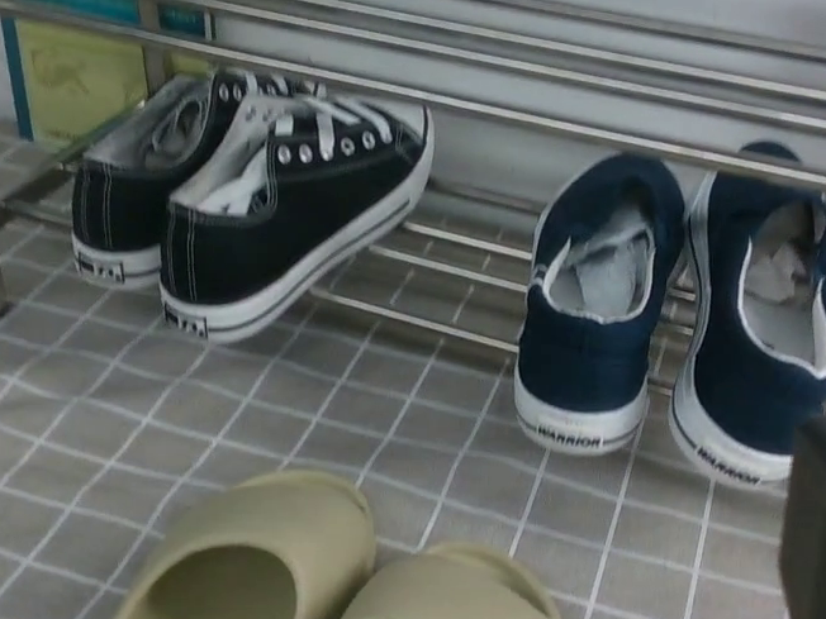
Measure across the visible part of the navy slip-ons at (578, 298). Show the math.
True size ≈ 6.7 cm
Opposite edges: (527, 286), (659, 318)
Apparent size = √((659 − 527)² + (318 − 286)²) = 136 px
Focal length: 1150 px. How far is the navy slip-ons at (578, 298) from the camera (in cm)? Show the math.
Depth = focal length × true size ÷ apparent size = 1150 × 6.7 ÷ 136 = 56.7 cm
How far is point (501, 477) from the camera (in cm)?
66.9
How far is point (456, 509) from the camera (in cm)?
64.9
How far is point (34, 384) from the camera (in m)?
0.74
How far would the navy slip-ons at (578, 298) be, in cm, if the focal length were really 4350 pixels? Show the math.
Depth = focal length × true size ÷ apparent size = 4350 × 6.7 ÷ 136 = 214.3 cm
